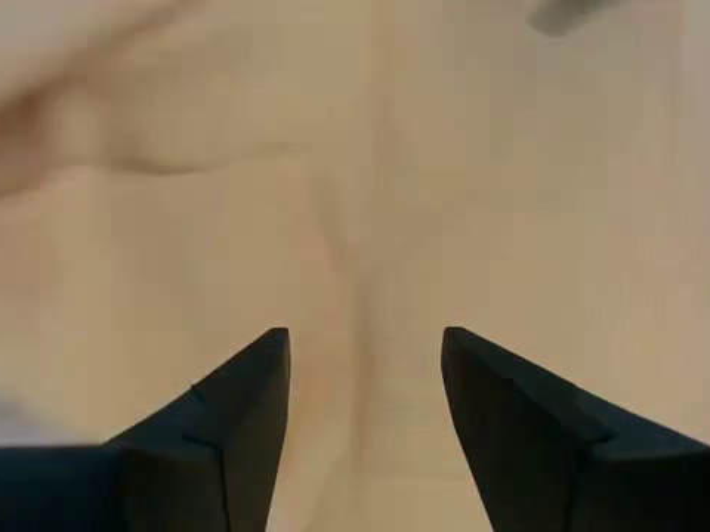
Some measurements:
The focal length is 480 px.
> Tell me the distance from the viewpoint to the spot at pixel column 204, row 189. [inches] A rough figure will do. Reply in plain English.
9 inches, roughly.
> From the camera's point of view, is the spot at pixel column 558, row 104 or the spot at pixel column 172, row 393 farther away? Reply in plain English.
The spot at pixel column 558, row 104, it's more distant.
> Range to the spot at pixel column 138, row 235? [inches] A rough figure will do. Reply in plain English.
It's about 9 inches away.
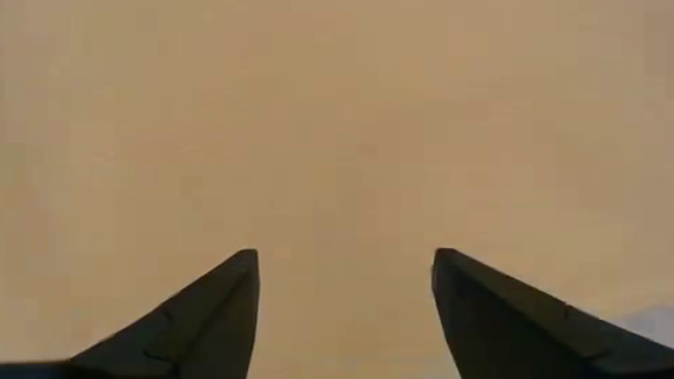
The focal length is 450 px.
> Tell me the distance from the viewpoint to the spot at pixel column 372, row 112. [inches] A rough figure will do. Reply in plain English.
8 inches, roughly.
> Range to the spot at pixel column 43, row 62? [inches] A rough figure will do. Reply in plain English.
It's about 7 inches away.
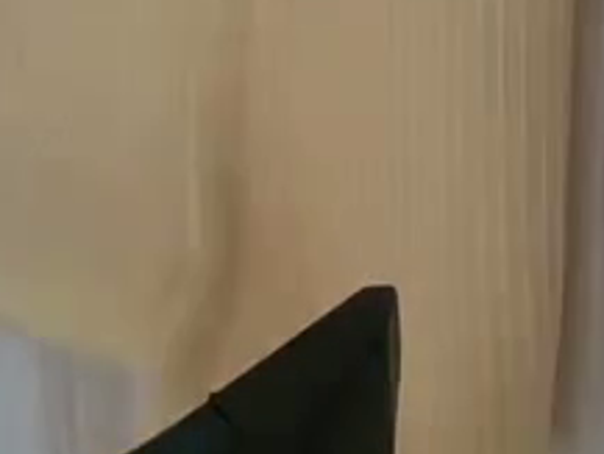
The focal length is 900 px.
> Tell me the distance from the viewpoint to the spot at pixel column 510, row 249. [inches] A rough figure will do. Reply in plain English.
7 inches, roughly.
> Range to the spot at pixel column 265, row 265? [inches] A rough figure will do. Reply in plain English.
It's about 8 inches away.
